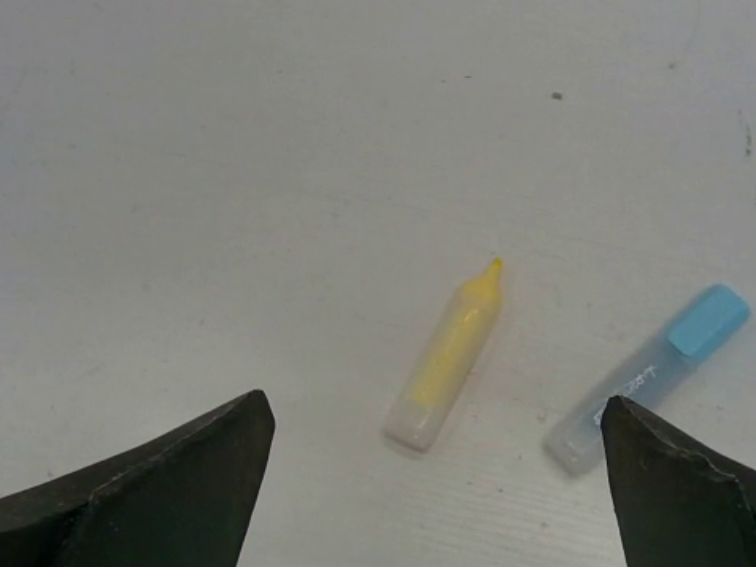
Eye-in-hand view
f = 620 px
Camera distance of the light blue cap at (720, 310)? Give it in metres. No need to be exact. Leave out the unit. 0.29
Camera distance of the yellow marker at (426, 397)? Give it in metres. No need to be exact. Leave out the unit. 0.29
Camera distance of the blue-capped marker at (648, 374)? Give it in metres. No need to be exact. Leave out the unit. 0.29
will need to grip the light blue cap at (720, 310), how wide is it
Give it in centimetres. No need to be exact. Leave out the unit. 2
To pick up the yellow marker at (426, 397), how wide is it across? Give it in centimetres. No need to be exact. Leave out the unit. 2
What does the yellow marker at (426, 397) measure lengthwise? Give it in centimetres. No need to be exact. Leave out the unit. 10
